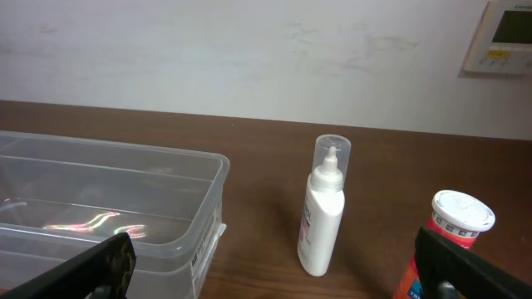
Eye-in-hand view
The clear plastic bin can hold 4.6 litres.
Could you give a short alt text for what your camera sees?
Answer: Clear bin and two containers on a table
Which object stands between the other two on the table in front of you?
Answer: The white bottle with the clear cap stands between the clear plastic bin and the red container with the white lid.
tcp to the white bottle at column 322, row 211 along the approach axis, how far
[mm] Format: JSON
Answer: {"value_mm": 118}
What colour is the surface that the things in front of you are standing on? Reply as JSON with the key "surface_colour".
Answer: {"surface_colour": "brown"}
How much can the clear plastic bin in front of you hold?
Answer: The clear plastic bin can hold 4.6 litres.
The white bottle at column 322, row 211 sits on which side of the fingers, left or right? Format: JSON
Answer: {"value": "right"}
